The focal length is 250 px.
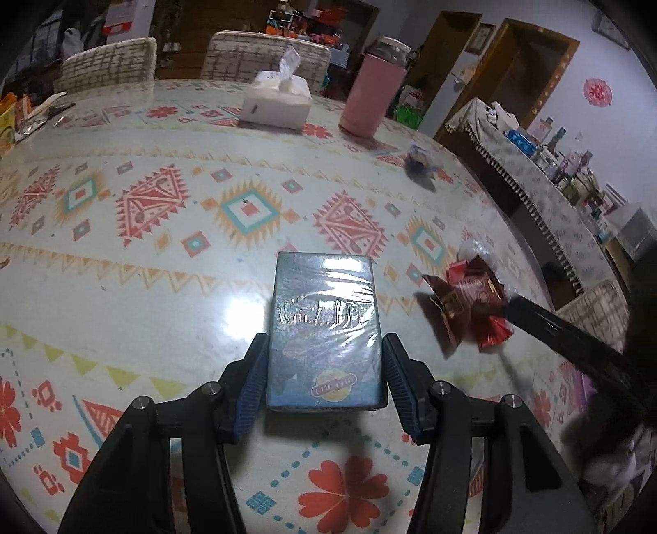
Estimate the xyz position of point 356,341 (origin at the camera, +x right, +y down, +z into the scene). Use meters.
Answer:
(0.014, 0.033, 0.116)

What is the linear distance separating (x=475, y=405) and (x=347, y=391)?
55mm

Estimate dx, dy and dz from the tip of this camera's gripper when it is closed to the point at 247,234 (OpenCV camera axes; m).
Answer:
(-0.061, -0.065, 0.057)

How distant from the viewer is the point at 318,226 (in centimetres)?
21.8

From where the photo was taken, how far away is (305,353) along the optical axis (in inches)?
4.36

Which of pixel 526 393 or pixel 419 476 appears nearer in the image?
pixel 419 476

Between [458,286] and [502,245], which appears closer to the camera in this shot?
[458,286]

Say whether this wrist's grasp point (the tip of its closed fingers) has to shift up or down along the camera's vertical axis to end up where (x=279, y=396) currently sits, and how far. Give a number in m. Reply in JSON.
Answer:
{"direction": "down", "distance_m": 0.018}

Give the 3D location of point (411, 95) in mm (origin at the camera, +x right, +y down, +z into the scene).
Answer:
(1167, -2452, 2714)

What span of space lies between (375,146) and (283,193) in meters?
0.242

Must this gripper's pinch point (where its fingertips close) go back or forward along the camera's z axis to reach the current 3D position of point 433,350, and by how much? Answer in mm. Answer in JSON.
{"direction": "forward", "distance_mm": 50}

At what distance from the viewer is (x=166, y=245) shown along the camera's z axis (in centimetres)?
15.8

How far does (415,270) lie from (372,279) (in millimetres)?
103

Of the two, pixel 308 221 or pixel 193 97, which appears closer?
pixel 308 221

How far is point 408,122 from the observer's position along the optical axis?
255.8 centimetres

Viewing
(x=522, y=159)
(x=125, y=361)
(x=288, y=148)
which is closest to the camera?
(x=125, y=361)

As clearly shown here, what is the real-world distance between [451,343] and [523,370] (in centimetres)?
12.3

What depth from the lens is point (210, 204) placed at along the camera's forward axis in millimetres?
193

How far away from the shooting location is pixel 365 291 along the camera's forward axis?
134 millimetres

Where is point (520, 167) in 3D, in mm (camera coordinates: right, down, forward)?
(1003, -549, 933)

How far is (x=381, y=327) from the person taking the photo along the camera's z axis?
0.178 metres

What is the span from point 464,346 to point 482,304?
0.145 feet

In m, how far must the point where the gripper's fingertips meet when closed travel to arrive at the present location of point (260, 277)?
0.069

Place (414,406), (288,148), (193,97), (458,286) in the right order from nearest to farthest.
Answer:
(414,406) < (458,286) < (288,148) < (193,97)

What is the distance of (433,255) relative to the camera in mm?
251

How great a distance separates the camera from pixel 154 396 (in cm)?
10.2

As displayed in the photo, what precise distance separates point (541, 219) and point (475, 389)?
45.61 inches
